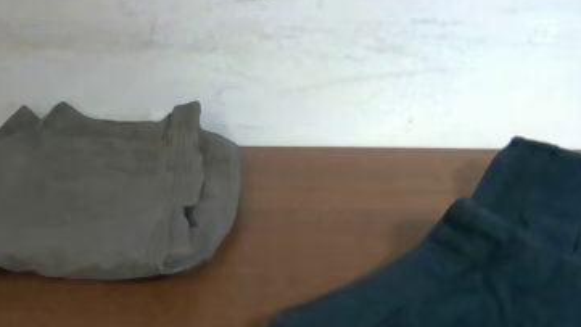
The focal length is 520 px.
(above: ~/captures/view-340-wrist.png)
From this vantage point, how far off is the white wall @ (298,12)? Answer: Somewhere near 574 millimetres.
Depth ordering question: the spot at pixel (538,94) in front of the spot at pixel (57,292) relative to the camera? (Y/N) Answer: N
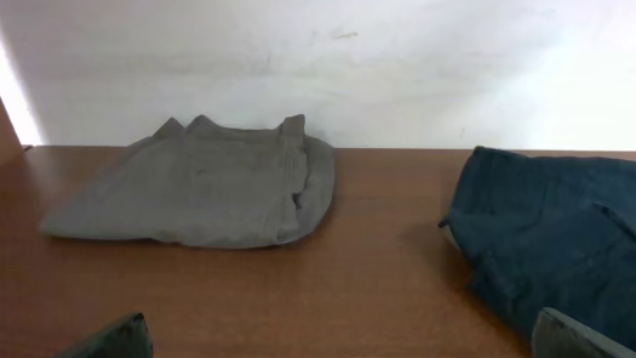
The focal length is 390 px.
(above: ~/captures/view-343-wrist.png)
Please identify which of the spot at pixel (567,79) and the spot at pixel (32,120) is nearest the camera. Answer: the spot at pixel (567,79)
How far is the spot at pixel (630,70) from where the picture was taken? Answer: Close to 535 millimetres.
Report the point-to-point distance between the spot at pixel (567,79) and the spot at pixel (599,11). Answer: I get 93 millimetres.
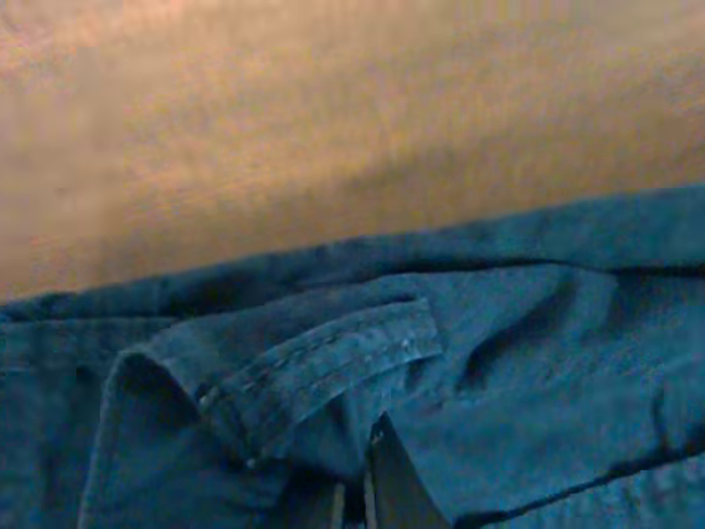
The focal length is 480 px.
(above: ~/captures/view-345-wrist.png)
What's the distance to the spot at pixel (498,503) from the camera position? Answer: Roughly 140 millimetres from the viewpoint.
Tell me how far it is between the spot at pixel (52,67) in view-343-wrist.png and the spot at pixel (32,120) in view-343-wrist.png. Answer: About 107 millimetres.
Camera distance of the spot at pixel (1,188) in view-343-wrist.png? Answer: Depth: 547 millimetres.
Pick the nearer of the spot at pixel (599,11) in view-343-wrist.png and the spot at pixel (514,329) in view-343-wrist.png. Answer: The spot at pixel (514,329) in view-343-wrist.png is in front.
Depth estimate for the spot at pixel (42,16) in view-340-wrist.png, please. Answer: The depth is 566 millimetres.
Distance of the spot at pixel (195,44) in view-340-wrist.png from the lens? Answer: The spot at pixel (195,44) in view-340-wrist.png sits about 584 millimetres away.
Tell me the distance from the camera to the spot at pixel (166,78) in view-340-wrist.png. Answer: Depth: 599 millimetres.
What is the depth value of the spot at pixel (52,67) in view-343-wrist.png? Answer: Its depth is about 625 millimetres.
